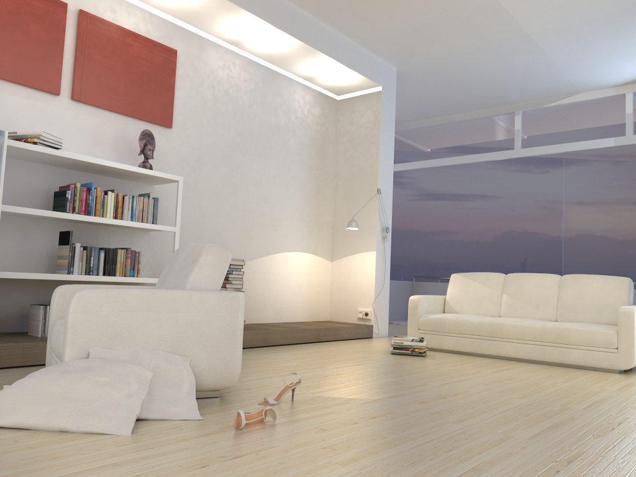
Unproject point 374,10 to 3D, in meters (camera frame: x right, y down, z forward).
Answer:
(0.61, -2.44, 5.90)

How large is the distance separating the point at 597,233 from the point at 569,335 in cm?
345

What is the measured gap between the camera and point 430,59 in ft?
23.2

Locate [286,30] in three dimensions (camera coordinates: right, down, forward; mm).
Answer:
(-327, -2168, 5748)

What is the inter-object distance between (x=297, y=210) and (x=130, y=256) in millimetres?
2662

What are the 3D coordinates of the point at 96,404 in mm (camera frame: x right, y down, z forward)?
(-925, 694, 2302)

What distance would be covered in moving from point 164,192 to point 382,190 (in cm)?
290

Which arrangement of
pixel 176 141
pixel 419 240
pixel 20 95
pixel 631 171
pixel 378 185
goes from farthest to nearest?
1. pixel 419 240
2. pixel 631 171
3. pixel 378 185
4. pixel 176 141
5. pixel 20 95

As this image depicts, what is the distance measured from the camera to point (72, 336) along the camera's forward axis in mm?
2544

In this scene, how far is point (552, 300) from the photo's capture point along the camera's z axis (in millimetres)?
5577

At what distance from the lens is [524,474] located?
1959mm

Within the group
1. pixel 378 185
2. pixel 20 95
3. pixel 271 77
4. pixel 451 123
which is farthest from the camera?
pixel 451 123

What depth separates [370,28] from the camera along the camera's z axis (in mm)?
6313

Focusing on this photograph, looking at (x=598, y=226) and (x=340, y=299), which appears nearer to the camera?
(x=340, y=299)

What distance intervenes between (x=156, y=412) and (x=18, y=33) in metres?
3.43

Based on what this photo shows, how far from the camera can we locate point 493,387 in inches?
146

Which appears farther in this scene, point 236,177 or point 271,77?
point 271,77

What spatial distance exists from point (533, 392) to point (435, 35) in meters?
4.39

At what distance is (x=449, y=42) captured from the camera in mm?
6571

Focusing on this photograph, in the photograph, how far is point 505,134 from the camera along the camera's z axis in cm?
999

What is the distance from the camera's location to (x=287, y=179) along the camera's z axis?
676cm

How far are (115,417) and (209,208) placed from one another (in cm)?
370

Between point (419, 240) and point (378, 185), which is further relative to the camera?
point (419, 240)
